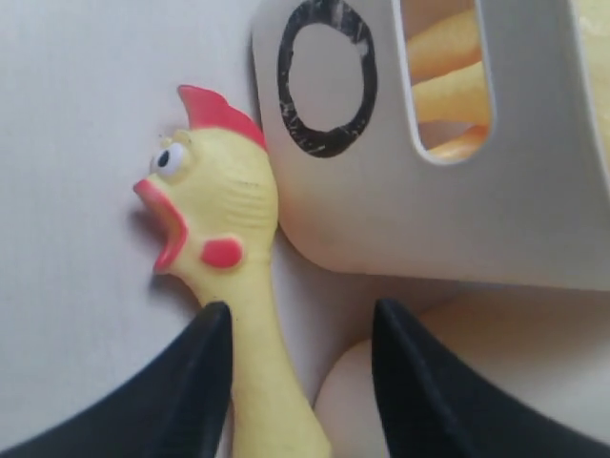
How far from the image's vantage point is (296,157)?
0.679 feet

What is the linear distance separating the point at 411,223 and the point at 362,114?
0.04 m

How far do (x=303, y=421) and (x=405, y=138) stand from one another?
11.6 cm

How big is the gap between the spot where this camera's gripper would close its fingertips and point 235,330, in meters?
0.07

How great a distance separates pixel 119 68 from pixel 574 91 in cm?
16.3

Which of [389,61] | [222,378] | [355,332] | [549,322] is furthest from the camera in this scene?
[355,332]

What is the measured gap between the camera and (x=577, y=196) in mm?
122

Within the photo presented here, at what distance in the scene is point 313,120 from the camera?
0.651 ft

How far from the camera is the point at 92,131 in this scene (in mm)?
181

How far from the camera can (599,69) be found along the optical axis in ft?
0.55

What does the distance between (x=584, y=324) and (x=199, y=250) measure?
0.15 meters

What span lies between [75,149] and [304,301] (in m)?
0.13

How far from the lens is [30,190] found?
0.538 ft

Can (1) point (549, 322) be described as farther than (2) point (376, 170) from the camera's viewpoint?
Yes

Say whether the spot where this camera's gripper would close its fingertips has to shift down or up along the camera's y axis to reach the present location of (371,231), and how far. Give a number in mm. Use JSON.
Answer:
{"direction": "up", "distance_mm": 23}

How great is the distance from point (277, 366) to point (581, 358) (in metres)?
0.11

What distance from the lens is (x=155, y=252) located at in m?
0.19

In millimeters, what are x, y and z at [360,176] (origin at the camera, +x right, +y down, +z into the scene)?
(22, -12, 180)

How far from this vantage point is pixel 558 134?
12.2 centimetres

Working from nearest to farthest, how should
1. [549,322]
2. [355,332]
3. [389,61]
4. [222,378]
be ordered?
[222,378] < [389,61] < [549,322] < [355,332]

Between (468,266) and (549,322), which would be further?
(549,322)

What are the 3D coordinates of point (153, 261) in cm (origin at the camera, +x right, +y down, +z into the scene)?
(-6.0, 2.2, 19.0)

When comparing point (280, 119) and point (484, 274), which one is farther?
point (280, 119)

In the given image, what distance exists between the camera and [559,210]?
0.420ft

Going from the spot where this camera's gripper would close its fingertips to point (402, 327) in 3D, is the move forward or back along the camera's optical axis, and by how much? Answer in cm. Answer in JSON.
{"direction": "back", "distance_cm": 2.1}

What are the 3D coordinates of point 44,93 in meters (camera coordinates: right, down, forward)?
(-0.094, -0.041, 0.172)

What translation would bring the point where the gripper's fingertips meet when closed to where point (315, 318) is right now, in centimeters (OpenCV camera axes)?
(0.7, 2.5, 12.4)
